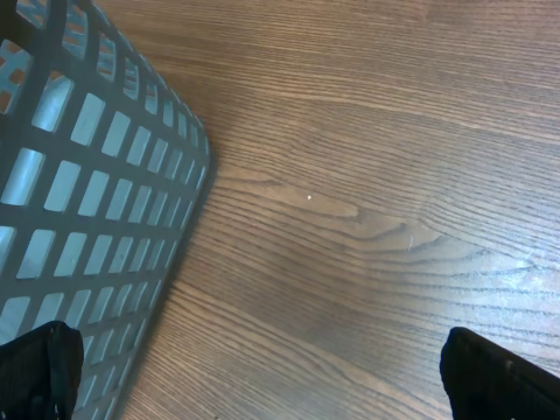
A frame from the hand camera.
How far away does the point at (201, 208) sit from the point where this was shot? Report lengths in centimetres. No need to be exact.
Close to 36 cm.
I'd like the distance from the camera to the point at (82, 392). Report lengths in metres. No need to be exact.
Somewhere near 0.26 m.
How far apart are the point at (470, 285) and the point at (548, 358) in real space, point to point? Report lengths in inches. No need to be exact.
Approximately 3 in.
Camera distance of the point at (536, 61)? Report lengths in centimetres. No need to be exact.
About 31 cm from the camera.
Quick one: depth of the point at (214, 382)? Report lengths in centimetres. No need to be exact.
Around 34 cm.
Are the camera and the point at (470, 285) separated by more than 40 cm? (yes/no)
no
